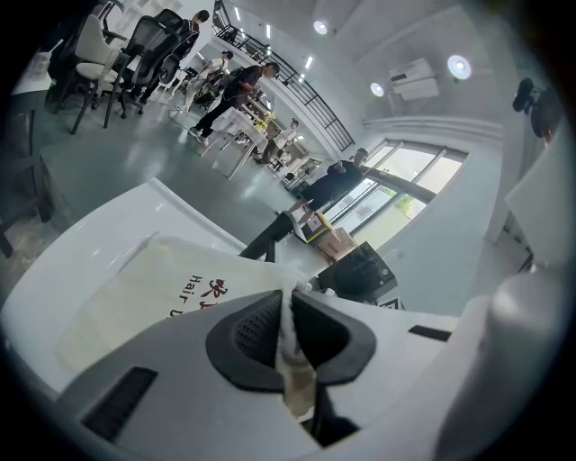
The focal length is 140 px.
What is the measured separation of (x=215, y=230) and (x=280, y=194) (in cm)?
337.1

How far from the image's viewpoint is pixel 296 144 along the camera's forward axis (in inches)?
210.17

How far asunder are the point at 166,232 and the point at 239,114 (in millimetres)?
1650

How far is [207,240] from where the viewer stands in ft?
0.927

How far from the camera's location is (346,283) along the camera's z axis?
1456mm

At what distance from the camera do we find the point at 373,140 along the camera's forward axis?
4235mm

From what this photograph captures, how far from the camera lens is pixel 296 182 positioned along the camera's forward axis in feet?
17.257

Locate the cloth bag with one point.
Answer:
(154, 289)

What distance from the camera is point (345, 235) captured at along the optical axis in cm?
269.5

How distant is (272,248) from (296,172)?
18.899ft

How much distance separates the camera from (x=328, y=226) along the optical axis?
2242 millimetres

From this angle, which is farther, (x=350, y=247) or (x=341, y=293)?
(x=350, y=247)

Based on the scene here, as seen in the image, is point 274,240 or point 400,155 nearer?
point 274,240

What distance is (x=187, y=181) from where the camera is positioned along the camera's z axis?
40.78 inches

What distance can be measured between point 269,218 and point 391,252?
210.0cm

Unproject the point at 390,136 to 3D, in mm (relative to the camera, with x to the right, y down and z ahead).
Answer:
(3932, -3346, 3769)

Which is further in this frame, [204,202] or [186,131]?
[186,131]

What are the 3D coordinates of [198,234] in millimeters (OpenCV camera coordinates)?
(-195, 21, 273)
